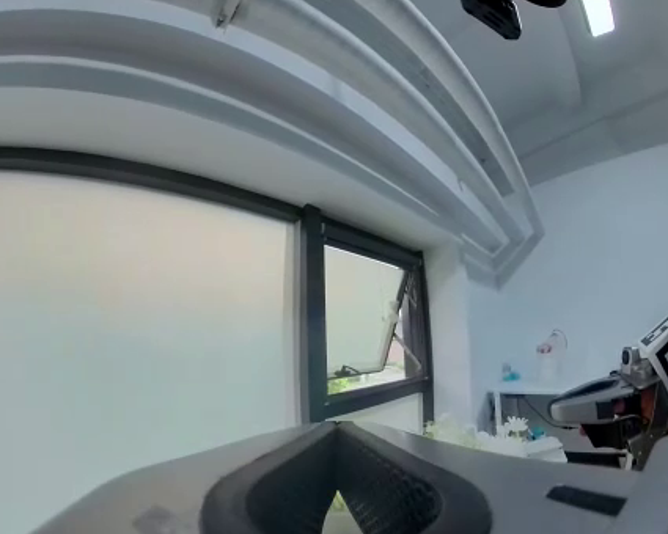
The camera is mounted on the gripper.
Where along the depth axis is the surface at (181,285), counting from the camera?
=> The camera is 74 cm from the surface at (181,285).
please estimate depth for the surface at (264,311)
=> About 91 cm from the camera.
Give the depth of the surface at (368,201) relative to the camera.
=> Close to 106 cm.
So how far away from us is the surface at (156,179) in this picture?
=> It's 72 cm away.
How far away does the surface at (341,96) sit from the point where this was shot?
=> It's 80 cm away.
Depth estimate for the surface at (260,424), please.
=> About 75 cm from the camera.
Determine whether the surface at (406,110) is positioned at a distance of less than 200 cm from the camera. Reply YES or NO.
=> YES.
